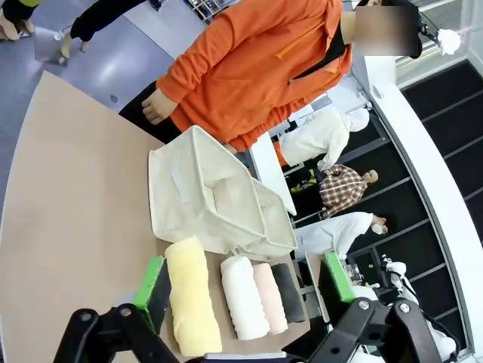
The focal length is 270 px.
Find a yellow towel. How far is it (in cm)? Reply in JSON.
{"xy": [197, 330], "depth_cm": 42.4}
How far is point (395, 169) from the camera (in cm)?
394.4
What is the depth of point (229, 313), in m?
0.626
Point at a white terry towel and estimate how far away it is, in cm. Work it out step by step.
Pixel: (242, 295)
Edge pixels: (227, 302), (258, 293)
Size in pixels = sqrt((258 - 227)**2 + (302 - 293)**2) = 32 px
Actual size ~ 7.7 cm
Distance = focal length * actual size / size in pixels = 270 * 7.7 / 32 = 65.0 cm
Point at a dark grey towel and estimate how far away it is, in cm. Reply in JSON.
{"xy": [290, 299], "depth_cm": 86.4}
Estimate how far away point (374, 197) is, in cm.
408.4
